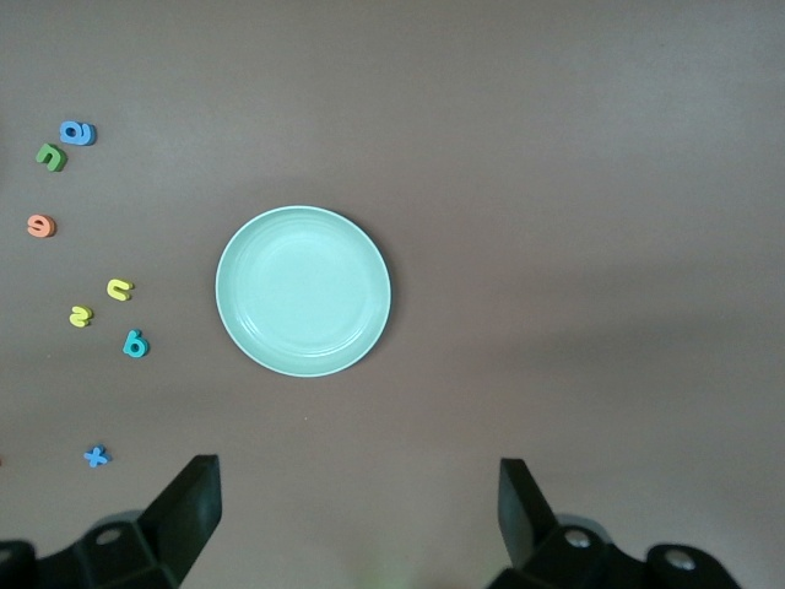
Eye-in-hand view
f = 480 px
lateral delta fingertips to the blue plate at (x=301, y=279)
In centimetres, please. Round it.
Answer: Left by 10 cm.
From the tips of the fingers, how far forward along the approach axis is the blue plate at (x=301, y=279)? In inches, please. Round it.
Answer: ~16 in.
